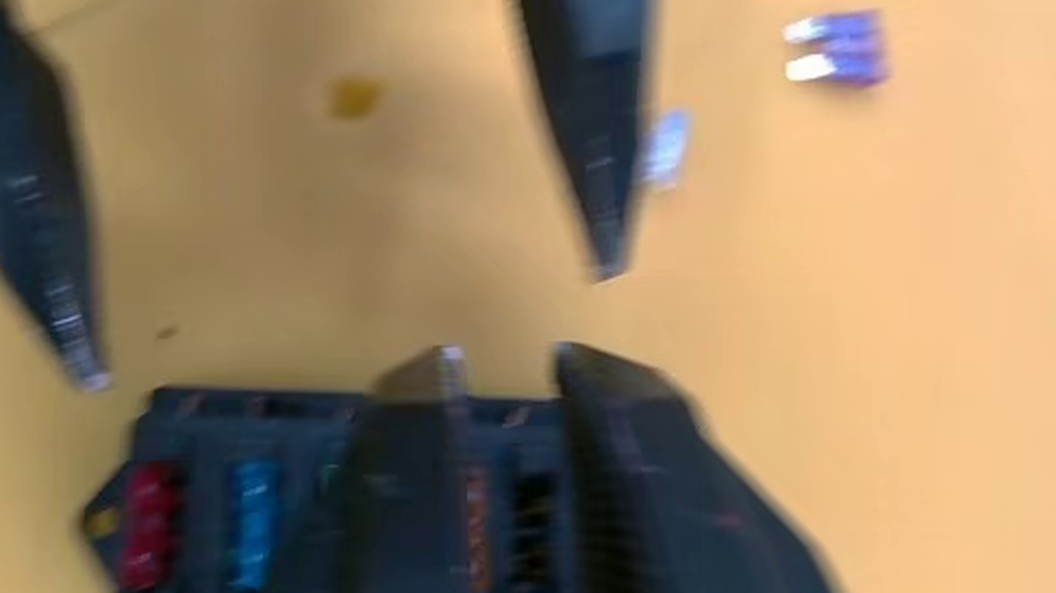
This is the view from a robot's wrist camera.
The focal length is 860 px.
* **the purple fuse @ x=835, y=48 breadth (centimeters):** 2.2
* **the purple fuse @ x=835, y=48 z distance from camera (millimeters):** 204
